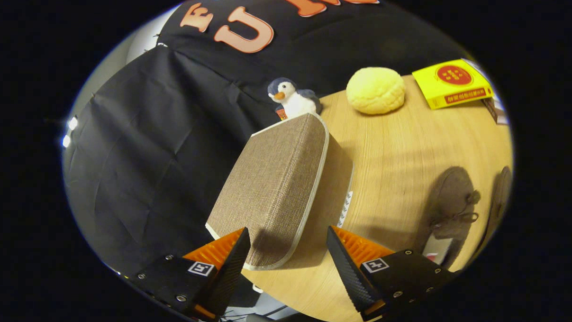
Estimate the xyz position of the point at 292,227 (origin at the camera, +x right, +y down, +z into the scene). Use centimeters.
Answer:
(0.8, 9.2, 17.3)

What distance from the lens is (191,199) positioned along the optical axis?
752 mm

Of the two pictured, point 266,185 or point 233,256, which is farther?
point 266,185

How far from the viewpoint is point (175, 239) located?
0.639 m

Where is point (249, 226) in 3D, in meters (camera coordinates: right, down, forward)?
(-0.045, 0.093, 0.175)

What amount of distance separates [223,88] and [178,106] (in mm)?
308

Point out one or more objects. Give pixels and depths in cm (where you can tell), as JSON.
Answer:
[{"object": "nearer-in shoe", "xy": [451, 203]}, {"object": "yellow carton", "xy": [451, 82]}, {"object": "small plush penguin", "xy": [293, 98], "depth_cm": 50.3}, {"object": "table", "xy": [397, 151], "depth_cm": 27.4}, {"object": "box", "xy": [274, 184], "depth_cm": 19.5}, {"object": "yellow bun-shaped cushion", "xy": [376, 90], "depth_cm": 30.1}]

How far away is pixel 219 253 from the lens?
0.090 meters

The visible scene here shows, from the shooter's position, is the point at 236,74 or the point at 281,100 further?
the point at 236,74

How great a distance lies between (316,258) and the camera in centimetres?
21.7

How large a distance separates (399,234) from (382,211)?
0.211 feet

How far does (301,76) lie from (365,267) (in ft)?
2.634

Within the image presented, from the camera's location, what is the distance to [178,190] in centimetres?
71.2

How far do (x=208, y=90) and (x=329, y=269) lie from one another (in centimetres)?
109.4

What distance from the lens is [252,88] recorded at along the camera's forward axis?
0.858 m

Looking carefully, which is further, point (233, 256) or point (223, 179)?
point (223, 179)

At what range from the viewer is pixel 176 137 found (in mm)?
718

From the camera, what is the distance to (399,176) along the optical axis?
24.4 cm
